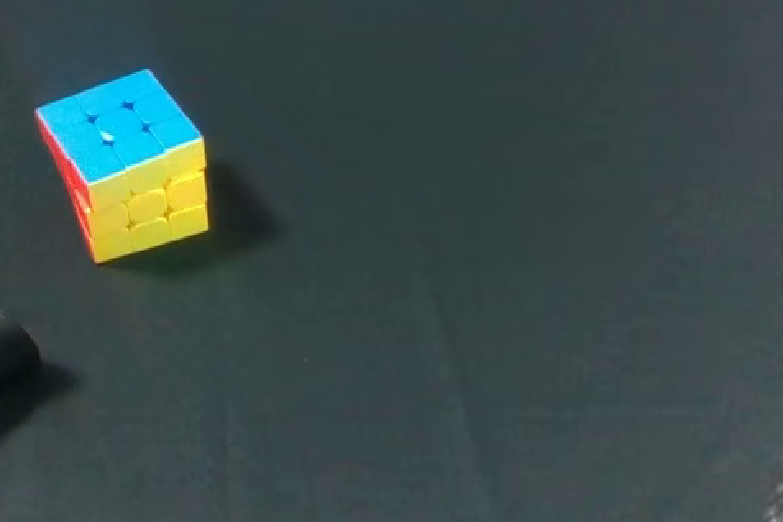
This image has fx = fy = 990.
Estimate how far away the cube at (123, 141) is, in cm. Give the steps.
Actual size ≈ 7.8 cm
Edge pixels: (103, 85), (160, 244)
Size in pixels = √((160 − 103)² + (244 − 85)²) = 169 px
Distance = focal length × actual size / size in pixels = 990 × 7.8 / 169 = 45.7 cm
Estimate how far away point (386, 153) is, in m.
0.522
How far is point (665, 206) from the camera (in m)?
0.497
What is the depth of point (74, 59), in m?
0.572
